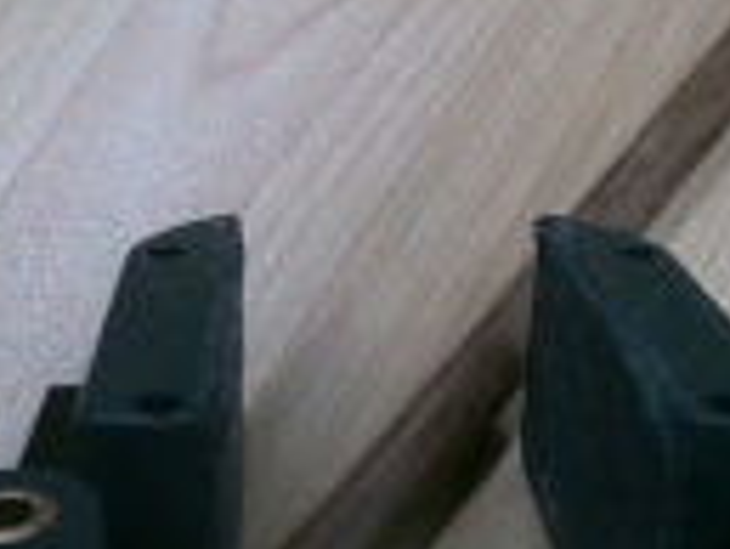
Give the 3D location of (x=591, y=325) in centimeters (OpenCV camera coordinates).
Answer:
(1.5, 0.3, 8.4)

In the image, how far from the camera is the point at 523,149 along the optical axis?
0.129 meters

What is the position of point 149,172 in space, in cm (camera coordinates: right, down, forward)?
(-2.2, -1.0, 12.4)

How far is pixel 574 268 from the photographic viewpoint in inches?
3.49

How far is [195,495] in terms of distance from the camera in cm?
7.2

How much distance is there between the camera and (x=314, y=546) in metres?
0.107

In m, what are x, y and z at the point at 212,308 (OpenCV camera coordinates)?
(-0.011, 0.002, 0.084)

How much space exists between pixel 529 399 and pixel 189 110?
4.7 centimetres

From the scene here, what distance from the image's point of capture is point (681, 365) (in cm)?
7.7

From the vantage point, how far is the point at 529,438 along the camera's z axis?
11.1 cm

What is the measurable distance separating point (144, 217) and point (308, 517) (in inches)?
1.36

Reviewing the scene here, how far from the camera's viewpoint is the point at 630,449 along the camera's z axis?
77 millimetres

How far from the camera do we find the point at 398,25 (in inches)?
5.33

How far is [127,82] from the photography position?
12.9 centimetres
